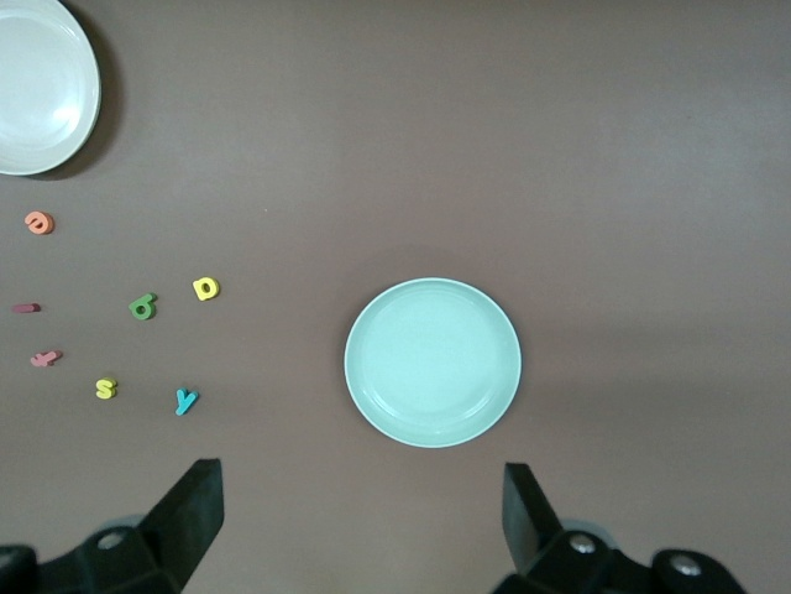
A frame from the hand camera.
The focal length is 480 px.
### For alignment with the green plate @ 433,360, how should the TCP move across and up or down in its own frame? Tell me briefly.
Move the gripper 2.2in right and 2.3in down.

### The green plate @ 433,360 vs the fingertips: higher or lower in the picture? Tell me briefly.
The green plate @ 433,360 is higher in the picture.

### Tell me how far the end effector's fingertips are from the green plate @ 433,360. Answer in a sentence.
The green plate @ 433,360 is located 15.8in from the end effector's fingertips.

